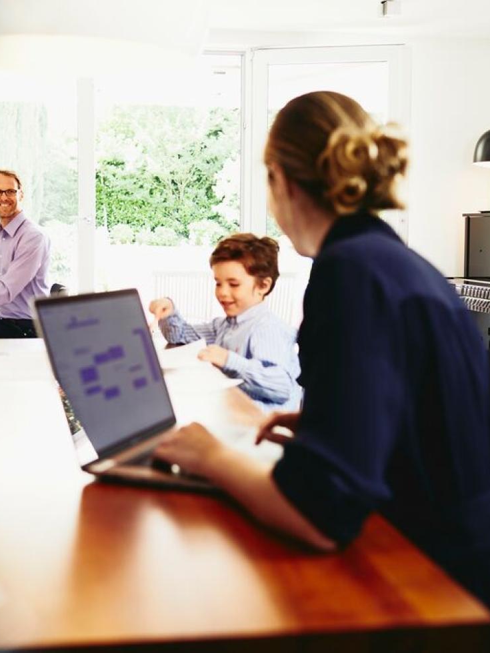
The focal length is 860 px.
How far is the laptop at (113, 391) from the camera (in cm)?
132.9
